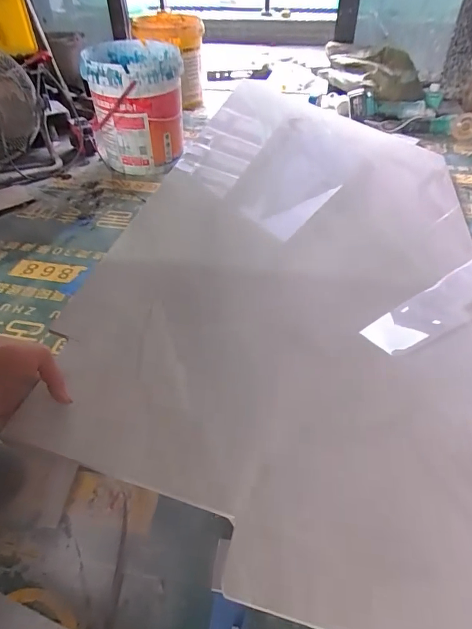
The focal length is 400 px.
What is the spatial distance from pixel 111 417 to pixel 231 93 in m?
2.087

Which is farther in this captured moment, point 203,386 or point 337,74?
point 337,74

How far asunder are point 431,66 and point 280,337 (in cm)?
223.0

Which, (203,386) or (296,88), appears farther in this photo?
(296,88)

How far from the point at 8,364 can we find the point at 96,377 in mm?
101

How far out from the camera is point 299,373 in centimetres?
52.9

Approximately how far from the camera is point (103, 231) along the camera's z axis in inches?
44.15

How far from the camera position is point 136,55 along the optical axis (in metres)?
1.356

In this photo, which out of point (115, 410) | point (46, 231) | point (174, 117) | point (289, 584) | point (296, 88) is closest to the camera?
point (289, 584)

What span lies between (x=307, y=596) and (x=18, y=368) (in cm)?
37.9

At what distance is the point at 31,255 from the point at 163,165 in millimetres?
555

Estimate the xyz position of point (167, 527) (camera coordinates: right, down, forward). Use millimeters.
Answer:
(-95, 294, 548)

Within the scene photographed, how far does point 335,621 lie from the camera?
39.0cm

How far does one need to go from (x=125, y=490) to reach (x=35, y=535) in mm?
129

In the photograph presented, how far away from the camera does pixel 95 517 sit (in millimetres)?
571

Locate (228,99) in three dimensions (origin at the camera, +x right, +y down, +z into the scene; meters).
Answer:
(-0.043, -1.179, 2.179)

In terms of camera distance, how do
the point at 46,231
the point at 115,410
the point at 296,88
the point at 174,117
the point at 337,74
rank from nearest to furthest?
1. the point at 115,410
2. the point at 46,231
3. the point at 174,117
4. the point at 337,74
5. the point at 296,88

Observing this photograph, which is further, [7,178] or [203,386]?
[7,178]

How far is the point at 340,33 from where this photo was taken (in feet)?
6.937

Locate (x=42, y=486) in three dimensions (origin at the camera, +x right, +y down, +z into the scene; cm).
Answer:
(-28.5, 25.5, 58.7)

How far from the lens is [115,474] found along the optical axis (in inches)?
16.87

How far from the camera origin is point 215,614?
0.486 metres

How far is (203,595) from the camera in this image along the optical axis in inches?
19.63
